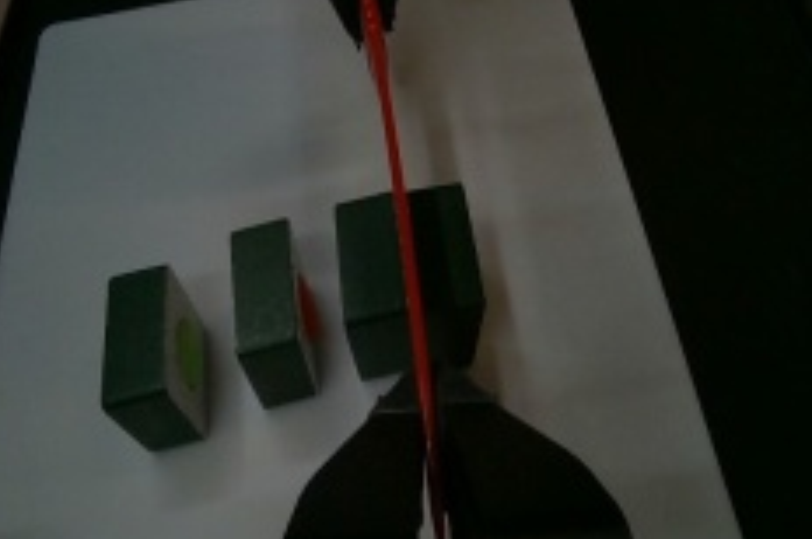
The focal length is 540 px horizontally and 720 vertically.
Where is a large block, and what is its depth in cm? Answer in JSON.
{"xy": [155, 344], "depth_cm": 15.4}
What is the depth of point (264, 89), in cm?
22.7
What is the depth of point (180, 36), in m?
0.242
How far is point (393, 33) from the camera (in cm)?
23.3
